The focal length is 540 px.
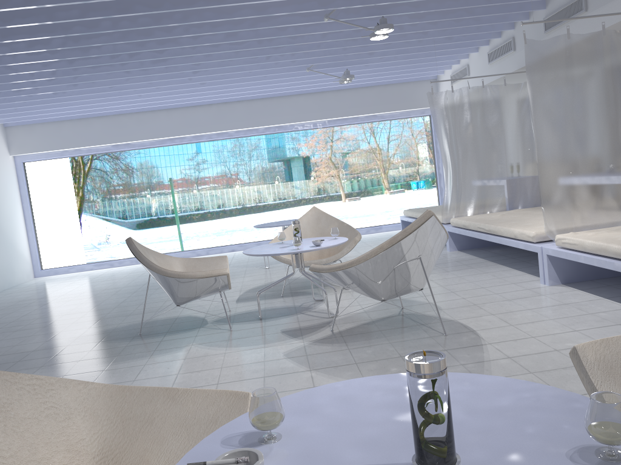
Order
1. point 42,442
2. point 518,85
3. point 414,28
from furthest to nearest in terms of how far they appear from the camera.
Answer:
point 518,85 → point 414,28 → point 42,442

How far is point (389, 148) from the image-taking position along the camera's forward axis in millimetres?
10791

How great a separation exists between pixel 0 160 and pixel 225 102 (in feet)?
11.6

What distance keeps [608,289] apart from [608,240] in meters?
0.51

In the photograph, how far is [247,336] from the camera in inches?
146

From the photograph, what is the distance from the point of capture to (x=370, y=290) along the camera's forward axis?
3308 millimetres

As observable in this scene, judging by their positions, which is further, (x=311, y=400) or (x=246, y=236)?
(x=246, y=236)

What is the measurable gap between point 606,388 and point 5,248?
848 cm

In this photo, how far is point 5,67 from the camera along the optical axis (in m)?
5.41

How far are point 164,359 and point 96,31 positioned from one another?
2.82m

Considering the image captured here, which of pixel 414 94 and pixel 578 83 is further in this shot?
pixel 414 94

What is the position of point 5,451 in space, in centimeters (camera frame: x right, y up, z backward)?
(-72, -52, -127)

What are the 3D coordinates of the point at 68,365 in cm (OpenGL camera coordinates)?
(-160, -88, -355)

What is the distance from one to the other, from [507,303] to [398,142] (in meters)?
7.41

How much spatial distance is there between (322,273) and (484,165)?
3.64 meters

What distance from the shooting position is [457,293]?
420 cm

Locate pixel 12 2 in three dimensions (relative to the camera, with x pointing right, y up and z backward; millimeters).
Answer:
(-2074, 1606, -3742)

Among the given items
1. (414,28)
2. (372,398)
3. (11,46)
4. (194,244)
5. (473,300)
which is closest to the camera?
(372,398)

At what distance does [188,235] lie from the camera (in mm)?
10604

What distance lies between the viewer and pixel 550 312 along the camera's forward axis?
3404 mm

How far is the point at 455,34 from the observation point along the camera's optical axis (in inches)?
241

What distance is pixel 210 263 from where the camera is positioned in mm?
4559

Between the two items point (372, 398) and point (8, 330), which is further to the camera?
point (8, 330)
